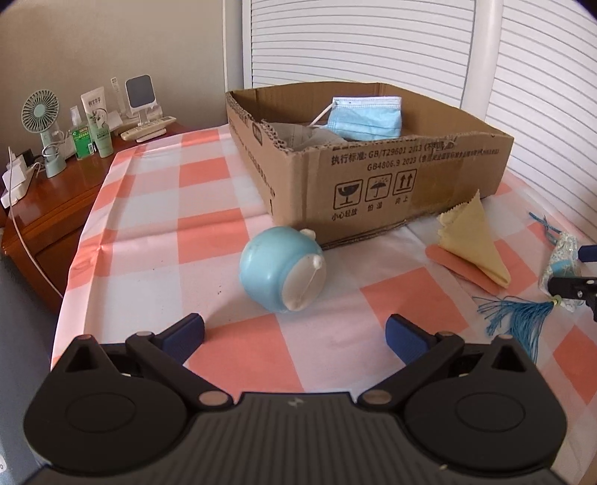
deeper of the surface at (153, 119) and the surface at (304, 160) - The surface at (153, 119)
depth of the surface at (472, 302) - 161mm
the surface at (74, 160) distance to camera - 485mm
point-to-point distance the surface at (377, 331)–the surface at (304, 160) - 104mm
depth at the surface at (377, 331) - 150mm
shallower of the surface at (163, 345) and the surface at (283, 33) - The surface at (163, 345)
distance from the surface at (74, 160) to the surface at (163, 345) - 670mm
spatial distance the surface at (153, 119) to the surface at (472, 302) - 758mm
